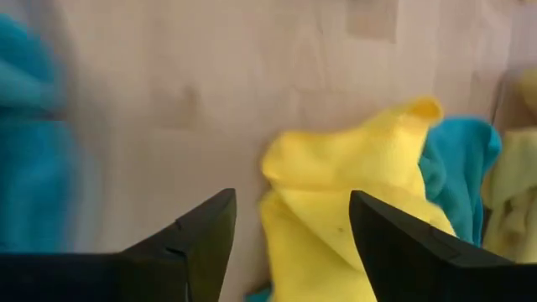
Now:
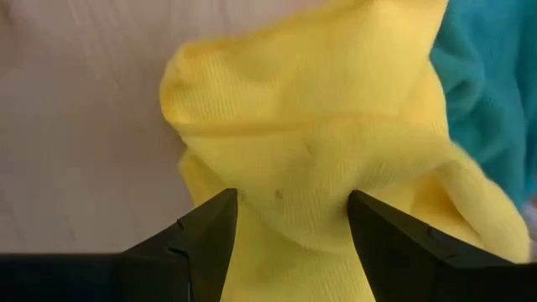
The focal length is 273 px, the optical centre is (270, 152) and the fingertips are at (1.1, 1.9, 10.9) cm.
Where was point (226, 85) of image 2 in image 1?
[304, 160]
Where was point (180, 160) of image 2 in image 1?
[264, 201]
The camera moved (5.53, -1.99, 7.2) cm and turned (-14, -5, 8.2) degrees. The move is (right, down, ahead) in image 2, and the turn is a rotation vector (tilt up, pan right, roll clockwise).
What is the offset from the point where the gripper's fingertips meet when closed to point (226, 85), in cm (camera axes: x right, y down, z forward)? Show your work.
In image 1: (304, 160)
Lens distortion: small
Without the rotation = (304, 160) rotated by (14, 5, -8.2) degrees = (326, 85)
Parallax in x = 326 - 226 = 100 px
Pixels from centre = 326 - 270 = 56 px
Depth = (focal length * move right - pixels from centre * move ahead) / parallax = (273 * 5.53 - 56 * 7.2) / 100 = (1509.69 - 403.2) / 100 = 1106.49 / 100 = 11.1 cm
Right of the camera = (x - centre x) * depth / focal length = (226 - 270) * 11.1 / 273 = -1.8 cm
Down from the camera = (y - centre y) * depth / focal length = (85 - 152) * 11.1 / 273 = -2.7 cm
From the fingertips = (right, down, depth) - fingertips = (-1.8, -2.7, 11.1) - (1.1, 1.9, 10.9) = (-2.9, -4.6, 0.2) cm
Would the fingertips close on that exact spot? no
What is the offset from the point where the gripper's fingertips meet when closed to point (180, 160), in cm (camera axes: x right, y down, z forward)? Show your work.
In image 1: (264, 201)
Lens distortion: small
Without the rotation = (264, 201) rotated by (14, 5, -8.2) degrees = (290, 133)
Parallax in x = 290 - 180 = 110 px
Pixels from centre = 290 - 270 = 20 px
Depth = (focal length * move right - pixels from centre * move ahead) / parallax = (273 * 5.53 - 20 * 7.2) / 110 = (1509.69 - 144) / 110 = 1365.69 / 110 = 12.4 cm
Right of the camera = (x - centre x) * depth / focal length = (180 - 270) * 12.4 / 273 = -4.1 cm
Down from the camera = (y - centre y) * depth / focal length = (160 - 152) * 12.4 / 273 = 0.4 cm
From the fingertips = (right, down, depth) - fingertips = (-4.1, 0.4, 12.4) - (1.1, 1.9, 10.9) = (-5.2, -1.5, 1.5) cm
Would the fingertips close on that exact spot? no
